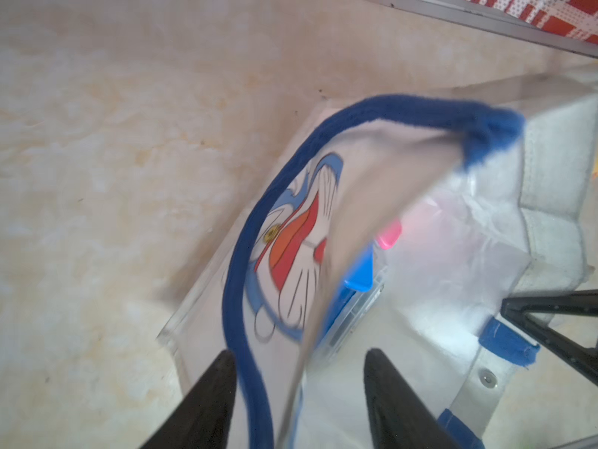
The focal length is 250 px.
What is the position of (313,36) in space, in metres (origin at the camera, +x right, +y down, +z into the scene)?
(0.021, -0.257, 0.364)

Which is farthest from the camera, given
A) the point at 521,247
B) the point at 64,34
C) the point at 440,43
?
the point at 440,43

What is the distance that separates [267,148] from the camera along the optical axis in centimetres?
34.0

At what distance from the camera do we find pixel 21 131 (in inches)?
10.74

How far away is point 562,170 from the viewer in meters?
0.13

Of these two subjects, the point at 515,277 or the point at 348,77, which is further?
the point at 348,77

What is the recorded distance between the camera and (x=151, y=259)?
304 millimetres

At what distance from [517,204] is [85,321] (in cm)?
42.6

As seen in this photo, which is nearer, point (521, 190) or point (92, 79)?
point (521, 190)

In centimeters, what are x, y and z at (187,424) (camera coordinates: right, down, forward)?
(-2.8, 4.6, 6.2)

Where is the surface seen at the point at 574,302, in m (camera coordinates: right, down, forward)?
(0.191, 0.051, 0.176)

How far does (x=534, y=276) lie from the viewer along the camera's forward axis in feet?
0.63

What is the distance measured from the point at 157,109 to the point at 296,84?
0.18 meters

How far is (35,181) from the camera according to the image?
10.88 inches

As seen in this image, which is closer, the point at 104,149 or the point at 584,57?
the point at 104,149

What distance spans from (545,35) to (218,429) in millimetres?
763

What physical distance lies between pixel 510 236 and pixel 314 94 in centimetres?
28.7

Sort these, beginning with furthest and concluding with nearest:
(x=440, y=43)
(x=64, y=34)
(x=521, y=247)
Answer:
1. (x=440, y=43)
2. (x=64, y=34)
3. (x=521, y=247)

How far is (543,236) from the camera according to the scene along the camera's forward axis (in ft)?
0.55

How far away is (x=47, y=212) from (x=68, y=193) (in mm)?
28

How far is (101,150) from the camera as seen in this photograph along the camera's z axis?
0.958 ft

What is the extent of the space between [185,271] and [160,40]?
272mm

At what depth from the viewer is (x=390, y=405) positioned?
70mm
